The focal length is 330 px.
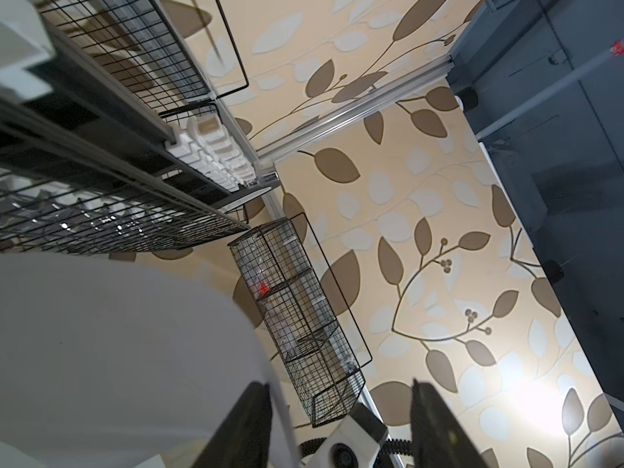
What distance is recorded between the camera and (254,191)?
0.34m

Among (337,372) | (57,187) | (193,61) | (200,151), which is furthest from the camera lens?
(337,372)

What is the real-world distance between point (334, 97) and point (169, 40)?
443 mm

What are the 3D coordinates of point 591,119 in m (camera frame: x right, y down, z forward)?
(2.365, -0.906, 2.495)

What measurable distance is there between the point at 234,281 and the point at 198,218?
18.83 inches

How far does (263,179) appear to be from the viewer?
28.9 cm

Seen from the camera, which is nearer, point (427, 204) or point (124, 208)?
point (124, 208)

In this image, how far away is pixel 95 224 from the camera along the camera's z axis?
21.1 centimetres

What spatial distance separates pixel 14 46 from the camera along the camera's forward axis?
0.08 m

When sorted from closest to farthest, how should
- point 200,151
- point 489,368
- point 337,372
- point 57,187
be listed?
point 57,187 < point 200,151 < point 337,372 < point 489,368

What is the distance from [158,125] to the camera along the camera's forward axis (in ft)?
0.47

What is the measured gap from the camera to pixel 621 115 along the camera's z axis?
90.23 inches

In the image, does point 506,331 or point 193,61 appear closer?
point 193,61

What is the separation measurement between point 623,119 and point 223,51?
3.24 metres

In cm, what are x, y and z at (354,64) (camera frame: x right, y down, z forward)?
(7.8, -28.9, 57.2)

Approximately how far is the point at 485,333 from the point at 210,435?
0.77m

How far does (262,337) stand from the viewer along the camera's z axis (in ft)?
2.57

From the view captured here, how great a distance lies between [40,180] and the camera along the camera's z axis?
0.466 feet

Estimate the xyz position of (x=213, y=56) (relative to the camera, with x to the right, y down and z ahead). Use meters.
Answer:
(-0.113, -0.194, 0.383)

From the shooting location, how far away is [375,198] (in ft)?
2.57

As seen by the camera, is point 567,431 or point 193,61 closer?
point 193,61

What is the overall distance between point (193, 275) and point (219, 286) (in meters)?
0.06

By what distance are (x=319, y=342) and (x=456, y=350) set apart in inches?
13.43
